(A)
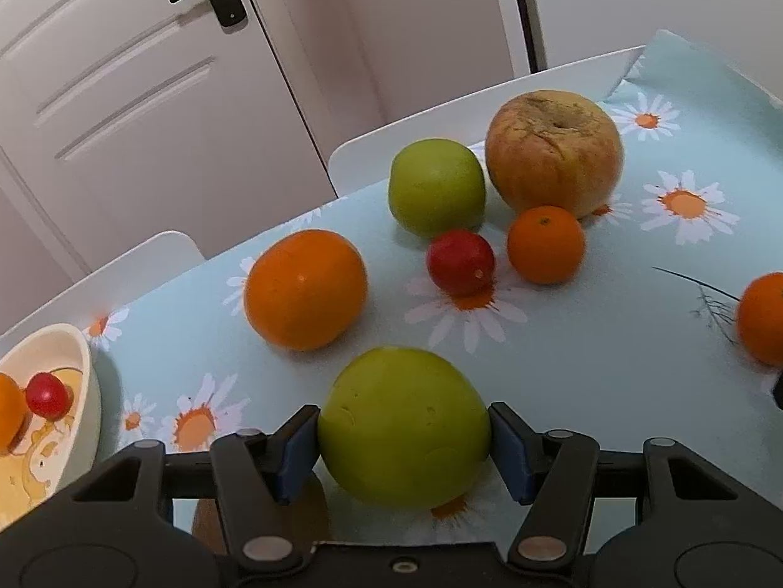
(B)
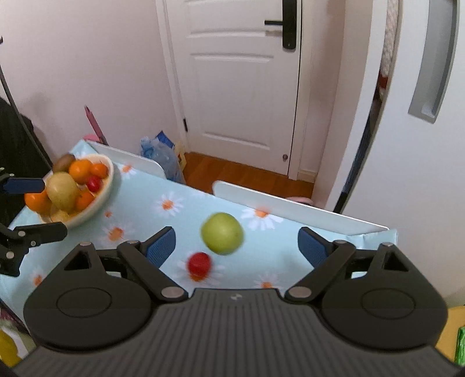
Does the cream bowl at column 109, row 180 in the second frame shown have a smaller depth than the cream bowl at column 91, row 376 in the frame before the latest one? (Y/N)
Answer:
N
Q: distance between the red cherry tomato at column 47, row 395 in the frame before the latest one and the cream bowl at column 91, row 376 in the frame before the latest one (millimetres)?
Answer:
~59 mm
